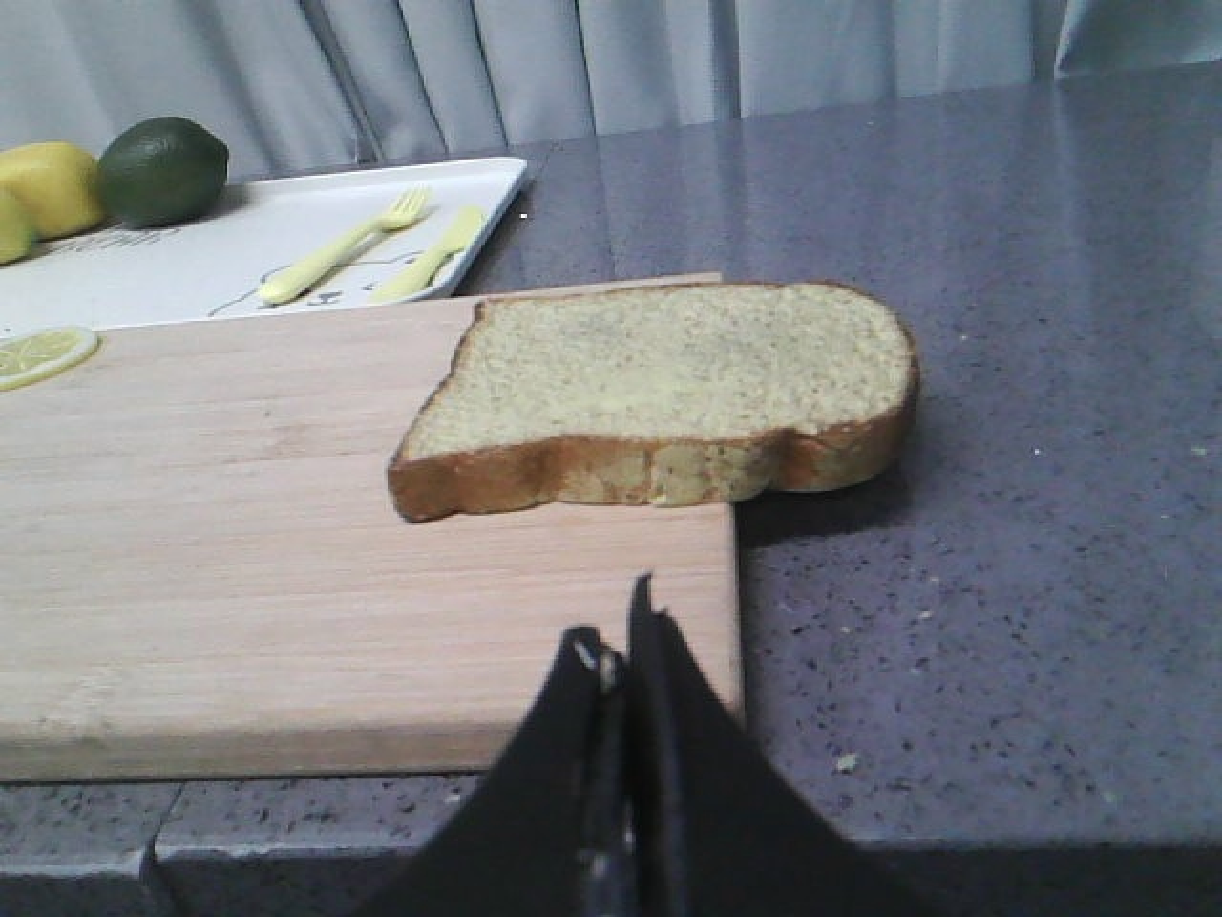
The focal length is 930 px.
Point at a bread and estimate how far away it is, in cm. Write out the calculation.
Pixel: (694, 392)
Edges: (422, 410), (918, 381)
Span in the image = √((918 − 422)² + (410 − 381)²) = 497 px
Real span ≈ 14.1 cm
Distance = focal length × real span / span in the image = 930 × 14.1 / 497 = 26.4 cm
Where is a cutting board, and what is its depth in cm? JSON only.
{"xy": [222, 602], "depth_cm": 23.4}
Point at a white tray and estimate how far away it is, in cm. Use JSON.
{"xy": [193, 272], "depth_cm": 53.0}
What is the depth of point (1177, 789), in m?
0.172
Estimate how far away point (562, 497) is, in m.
0.255
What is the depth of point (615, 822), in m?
0.090
